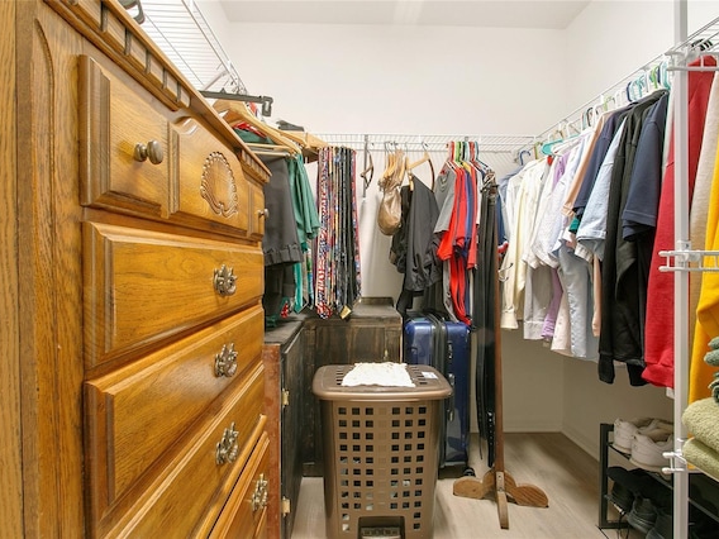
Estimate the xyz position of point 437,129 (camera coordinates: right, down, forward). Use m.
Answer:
(0.48, -0.88, 2.41)

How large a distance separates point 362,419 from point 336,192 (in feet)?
3.60

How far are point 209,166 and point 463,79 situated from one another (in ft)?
7.60

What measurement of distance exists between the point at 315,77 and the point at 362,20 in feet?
1.46

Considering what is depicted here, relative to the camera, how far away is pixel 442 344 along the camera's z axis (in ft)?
6.34

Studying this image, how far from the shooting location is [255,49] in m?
2.30

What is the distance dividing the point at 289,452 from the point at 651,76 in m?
1.83

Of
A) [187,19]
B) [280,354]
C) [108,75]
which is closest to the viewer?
[108,75]

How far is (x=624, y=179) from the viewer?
1.24 m

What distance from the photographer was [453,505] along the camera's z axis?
1.67 meters

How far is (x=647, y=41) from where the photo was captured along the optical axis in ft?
6.03

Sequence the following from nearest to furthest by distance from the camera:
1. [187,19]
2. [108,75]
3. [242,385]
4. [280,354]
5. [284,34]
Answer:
[108,75], [242,385], [280,354], [187,19], [284,34]

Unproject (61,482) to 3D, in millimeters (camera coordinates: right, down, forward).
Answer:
(-223, 159, 272)

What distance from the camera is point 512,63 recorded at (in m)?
2.46

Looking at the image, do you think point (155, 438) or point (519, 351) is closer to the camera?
point (155, 438)

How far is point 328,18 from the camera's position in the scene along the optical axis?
2295mm

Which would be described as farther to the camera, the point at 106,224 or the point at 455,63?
the point at 455,63

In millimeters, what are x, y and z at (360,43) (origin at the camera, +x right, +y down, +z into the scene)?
(-2, -1408, 2358)

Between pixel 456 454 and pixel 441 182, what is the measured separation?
4.69ft

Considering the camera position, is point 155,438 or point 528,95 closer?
point 155,438

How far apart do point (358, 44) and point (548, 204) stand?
5.08 ft

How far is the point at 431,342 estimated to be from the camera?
1.92 m

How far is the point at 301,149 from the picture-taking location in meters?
1.69
